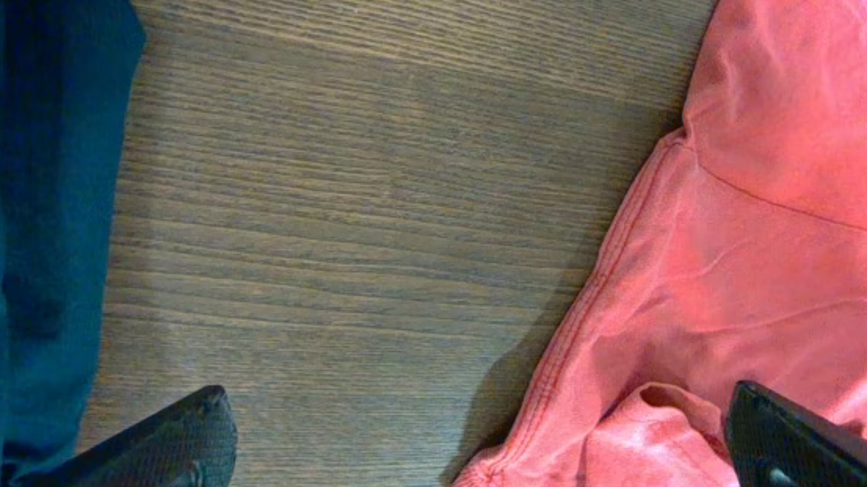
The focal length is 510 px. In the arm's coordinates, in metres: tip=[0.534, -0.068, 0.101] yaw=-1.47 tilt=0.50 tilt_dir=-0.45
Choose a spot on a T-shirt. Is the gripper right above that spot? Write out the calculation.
T-shirt: pixel (787, 276)
Going straight down, the gripper lands at: (405, 308)
Gap right in the image ≈ 0.185 m
Gap up in the image ≈ 0.007 m
Image right, in the arm's axes = (cos(yaw), sin(yaw)) = (cos(-1.47), sin(-1.47)) = (0.101, -0.995)
Image up, in the arm's axes = (-sin(yaw), cos(yaw)) = (0.995, 0.101)
Move = gap right · image right + gap up · image up = 0.185 · (0.101, -0.995) + 0.007 · (0.995, 0.101) = (0.026, -0.183) m
New position = tip + move = (0.534, -0.068) + (0.026, -0.183) = (0.560, -0.251) m
Distance to move = √(0.026² + (-0.183)²) = 0.185 m
Lined up (within 0.02 m)? 0.185 ≥ 0.02, so no
